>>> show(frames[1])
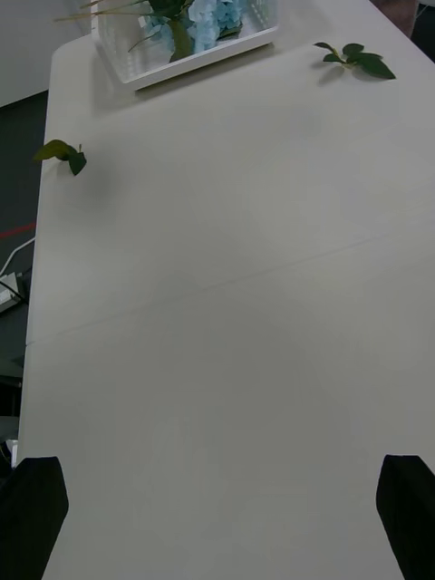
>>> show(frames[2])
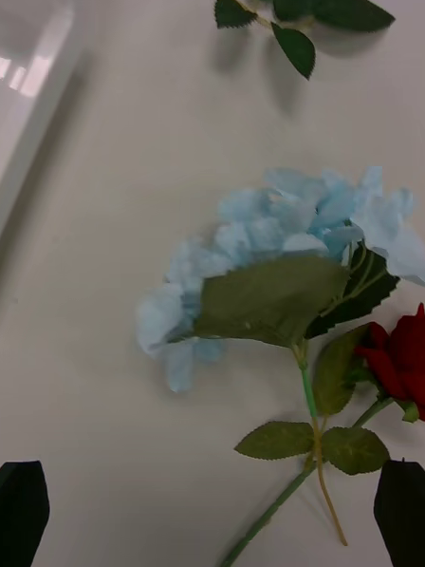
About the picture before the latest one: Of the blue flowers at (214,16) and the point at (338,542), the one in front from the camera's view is the point at (338,542).
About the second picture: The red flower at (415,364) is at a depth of 24 cm.
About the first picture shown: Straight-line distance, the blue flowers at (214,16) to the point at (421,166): 52 cm.
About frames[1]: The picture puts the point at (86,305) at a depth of 51 cm.
